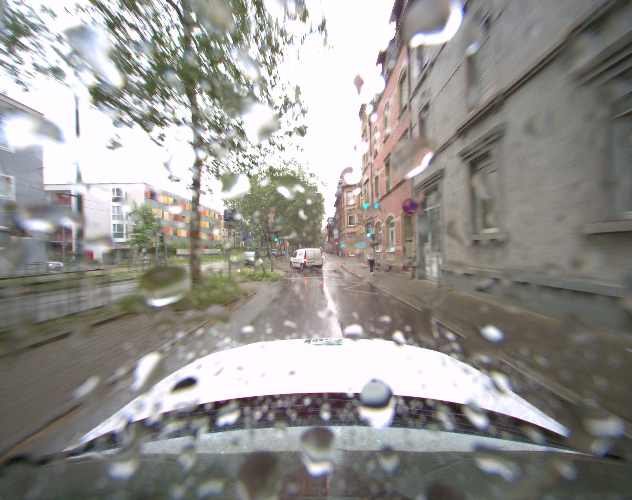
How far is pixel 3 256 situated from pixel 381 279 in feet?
87.6

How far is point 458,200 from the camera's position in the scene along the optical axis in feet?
24.1

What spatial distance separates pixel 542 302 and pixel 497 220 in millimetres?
2032

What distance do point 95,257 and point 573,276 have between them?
170ft

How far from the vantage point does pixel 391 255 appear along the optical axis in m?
14.3

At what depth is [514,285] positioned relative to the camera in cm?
520

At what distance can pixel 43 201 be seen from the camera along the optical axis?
65.0 feet

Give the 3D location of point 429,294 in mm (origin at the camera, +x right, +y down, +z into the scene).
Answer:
(3328, 1376, 7177)

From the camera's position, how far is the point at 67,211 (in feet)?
128

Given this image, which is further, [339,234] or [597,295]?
[339,234]

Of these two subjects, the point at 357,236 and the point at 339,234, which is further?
the point at 339,234

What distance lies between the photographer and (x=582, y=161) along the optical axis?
3.87 meters

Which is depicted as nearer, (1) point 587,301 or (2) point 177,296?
(1) point 587,301

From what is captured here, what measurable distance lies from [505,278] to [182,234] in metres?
53.2

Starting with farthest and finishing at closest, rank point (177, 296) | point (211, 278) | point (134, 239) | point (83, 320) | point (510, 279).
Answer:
point (134, 239)
point (211, 278)
point (177, 296)
point (510, 279)
point (83, 320)

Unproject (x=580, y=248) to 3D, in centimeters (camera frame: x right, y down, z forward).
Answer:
(430, 1, 391)

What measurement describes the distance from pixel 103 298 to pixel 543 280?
9.10m

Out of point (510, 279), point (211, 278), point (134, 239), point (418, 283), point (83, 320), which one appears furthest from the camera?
point (134, 239)

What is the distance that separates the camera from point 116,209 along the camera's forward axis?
121ft

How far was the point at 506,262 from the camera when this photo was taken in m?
5.45

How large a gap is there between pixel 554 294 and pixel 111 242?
48.9m

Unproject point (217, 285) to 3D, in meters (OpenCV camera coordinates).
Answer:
(-3.28, 1.17, 7.54)

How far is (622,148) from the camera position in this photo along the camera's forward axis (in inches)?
143
